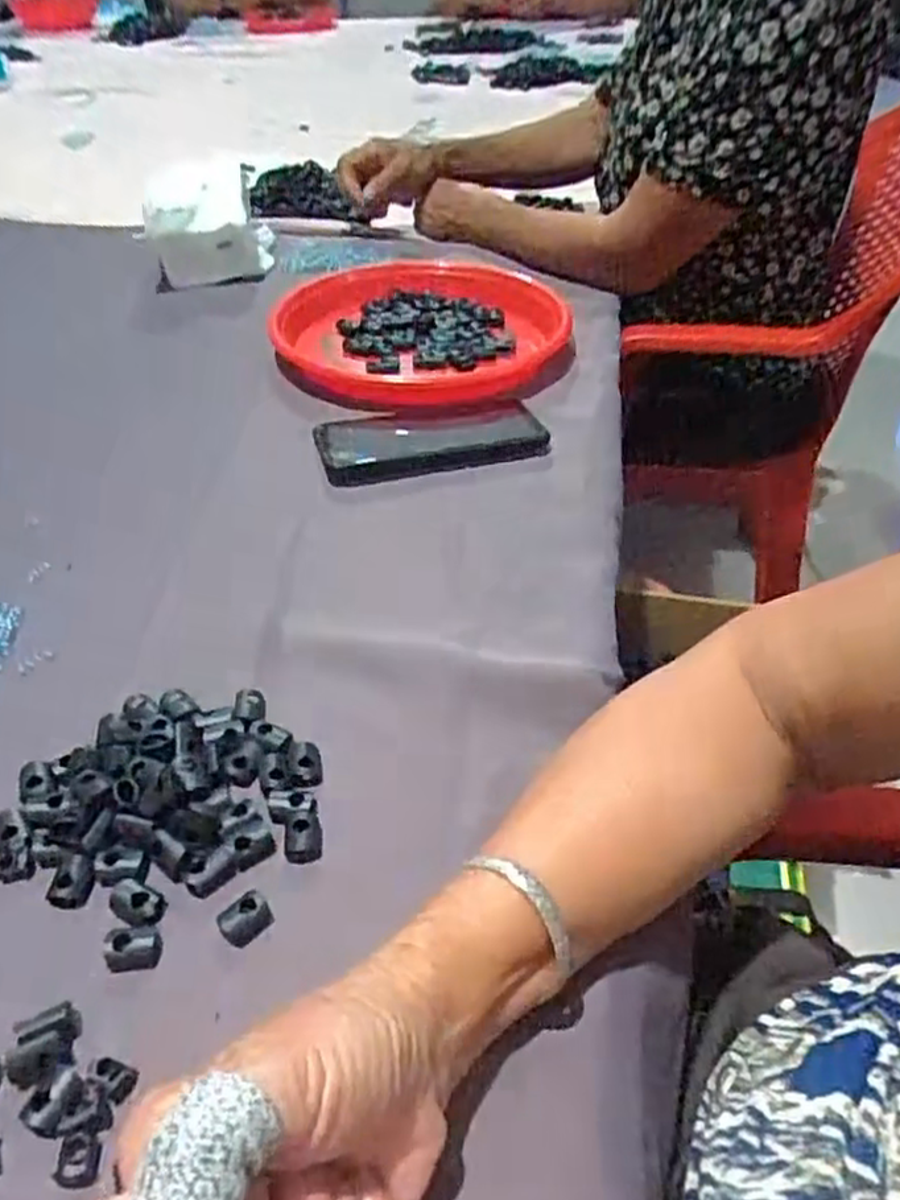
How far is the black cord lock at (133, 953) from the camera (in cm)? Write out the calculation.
Edges: (104, 950), (162, 950)
True size ≈ 2.3 cm
Size in the image = 162 − 104 = 58 px
Focal length ≈ 860 px
Distance from the camera = focal length × true size ÷ size in the image = 860 × 2.3 ÷ 58 = 34.1 cm
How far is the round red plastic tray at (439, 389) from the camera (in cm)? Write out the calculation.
Edges: (267, 336), (573, 336)
True size ≈ 26.2 cm
Size in the image = 573 − 267 = 306 px
Distance from the camera = focal length × true size ÷ size in the image = 860 × 26.2 ÷ 306 = 73.6 cm
